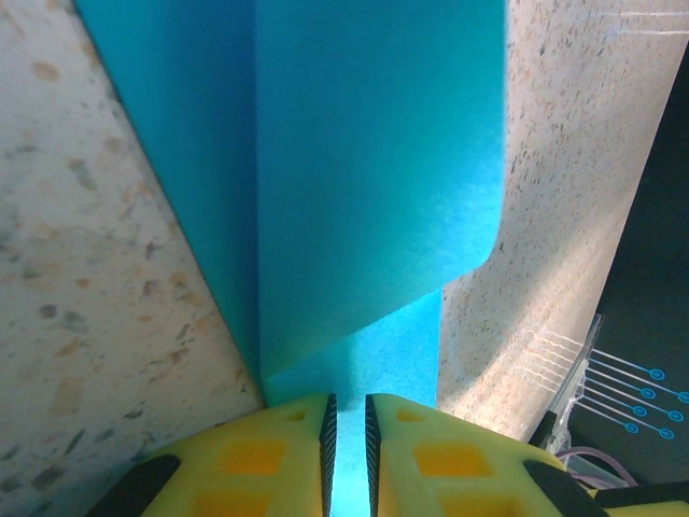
Q1. For this image, is the camera closer to pixel (368, 419) or not, when compared with pixel (549, 38)?
A. Yes B. No
A1. A.

Q2. Tell me the distance between the camera and pixel (336, 136).
A. 6.4 cm B. 3.8 cm
A2. A.

Q3. depth of pixel (522, 453)
A. 6.4 cm B. 4.4 cm C. 3.1 cm
A3. A.

Q4. Any idea how far pixel (156, 413) is from pixel (522, 453)?
A. 10.3 cm B. 3.0 cm C. 5.6 cm
A4. C.

